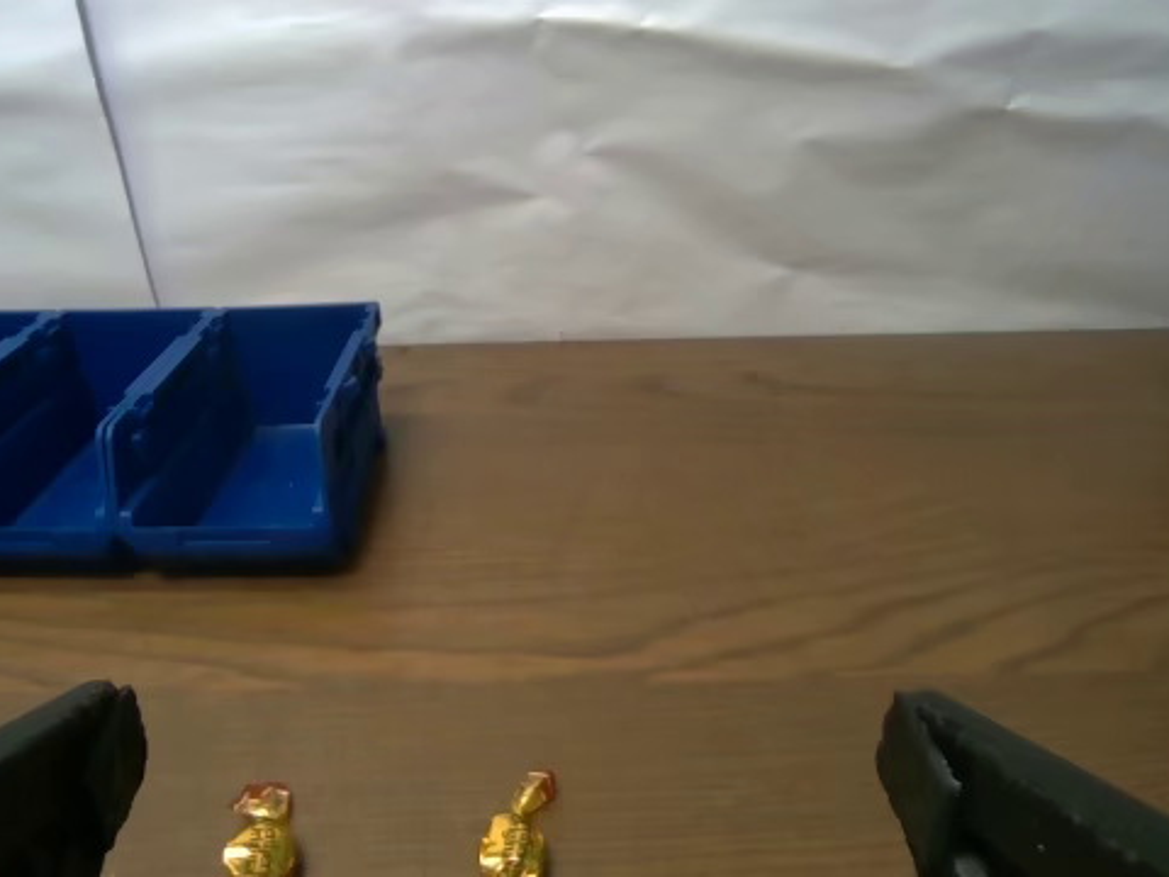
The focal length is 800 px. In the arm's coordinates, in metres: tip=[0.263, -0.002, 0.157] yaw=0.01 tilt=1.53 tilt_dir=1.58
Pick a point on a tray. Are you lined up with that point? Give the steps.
Tray: at (244, 476)
Spot straight below the gripper: below the image
Offset right in the image ≈ -0.169 m
Offset up in the image ≈ 0.311 m
Image right, in the arm's axes = (cos(yaw), sin(yaw)) = (cos(0.01), sin(0.01)) = (1.000, 0.010)
Image up, in the arm's axes = (-sin(yaw), cos(yaw)) = (-0.010, 1.000)
Move = offset right * image right + offset up * image up = -0.169 * (1.000, 0.010) + 0.311 * (-0.010, 1.000) = (-0.172, 0.309) m
New position = tip + move = (0.263, -0.002) + (-0.172, 0.309) = (0.091, 0.307) m
Distance to move = sqrt((-0.172)^2 + 0.309^2) = 0.354 m
Lined up (within 0.02 m)? 0.354 >= 0.02, so no
